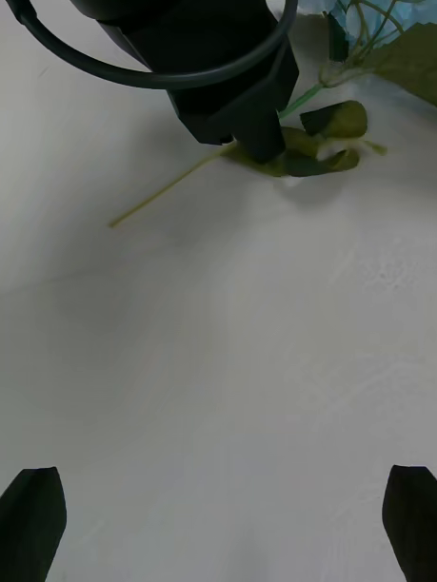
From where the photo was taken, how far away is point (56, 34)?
13.49 inches

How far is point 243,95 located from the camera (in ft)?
0.602

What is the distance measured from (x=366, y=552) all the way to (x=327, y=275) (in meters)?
0.154

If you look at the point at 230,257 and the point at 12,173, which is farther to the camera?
the point at 12,173

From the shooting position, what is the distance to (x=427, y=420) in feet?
0.677

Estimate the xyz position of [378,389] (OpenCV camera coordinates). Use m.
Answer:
(0.092, 0.057, 0.215)

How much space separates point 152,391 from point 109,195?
0.489 feet

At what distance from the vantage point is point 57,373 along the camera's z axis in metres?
0.245

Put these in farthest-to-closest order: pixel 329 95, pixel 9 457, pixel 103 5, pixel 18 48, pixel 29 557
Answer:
pixel 18 48
pixel 329 95
pixel 9 457
pixel 103 5
pixel 29 557

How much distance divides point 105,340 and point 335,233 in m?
0.168

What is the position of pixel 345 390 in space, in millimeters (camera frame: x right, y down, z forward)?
(74, 58, 217)

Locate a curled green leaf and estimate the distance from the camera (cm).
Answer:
[345,161], 25.9 cm

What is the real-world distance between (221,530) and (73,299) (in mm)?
172

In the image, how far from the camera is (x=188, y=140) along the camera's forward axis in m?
0.285

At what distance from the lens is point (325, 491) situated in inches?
8.00

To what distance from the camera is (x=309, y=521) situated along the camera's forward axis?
0.656 feet

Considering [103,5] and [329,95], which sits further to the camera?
[329,95]

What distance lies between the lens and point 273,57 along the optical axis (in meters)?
0.178
